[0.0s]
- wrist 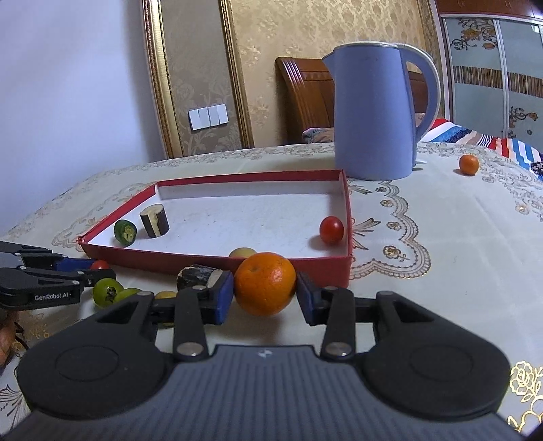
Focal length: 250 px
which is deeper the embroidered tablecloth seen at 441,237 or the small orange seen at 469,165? the small orange
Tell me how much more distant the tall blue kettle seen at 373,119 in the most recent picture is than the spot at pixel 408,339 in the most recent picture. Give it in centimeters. 30.3 cm
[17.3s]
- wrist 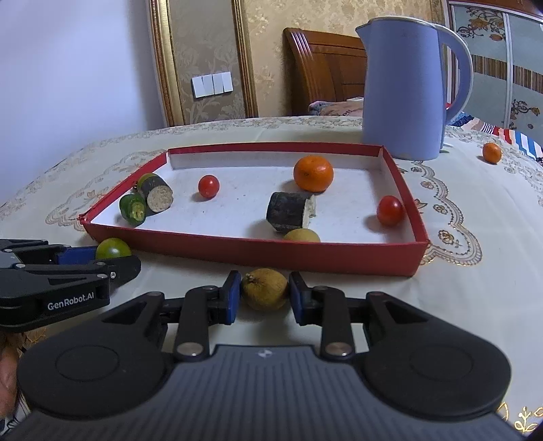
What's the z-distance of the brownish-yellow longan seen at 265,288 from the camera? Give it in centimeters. 13.1 cm
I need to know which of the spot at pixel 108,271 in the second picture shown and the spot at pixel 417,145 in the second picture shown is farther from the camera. the spot at pixel 417,145 in the second picture shown
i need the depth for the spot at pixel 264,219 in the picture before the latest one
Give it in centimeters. 31.6 cm
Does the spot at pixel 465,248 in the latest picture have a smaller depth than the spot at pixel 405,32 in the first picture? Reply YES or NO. YES
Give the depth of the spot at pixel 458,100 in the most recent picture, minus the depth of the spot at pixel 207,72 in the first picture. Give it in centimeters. -68.1 cm
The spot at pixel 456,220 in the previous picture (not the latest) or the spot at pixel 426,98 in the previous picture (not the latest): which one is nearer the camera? the spot at pixel 456,220 in the previous picture (not the latest)
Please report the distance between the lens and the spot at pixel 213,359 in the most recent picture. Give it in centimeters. 5.3 cm
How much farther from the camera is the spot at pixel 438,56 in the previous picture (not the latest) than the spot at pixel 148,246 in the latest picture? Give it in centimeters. 169.2 cm
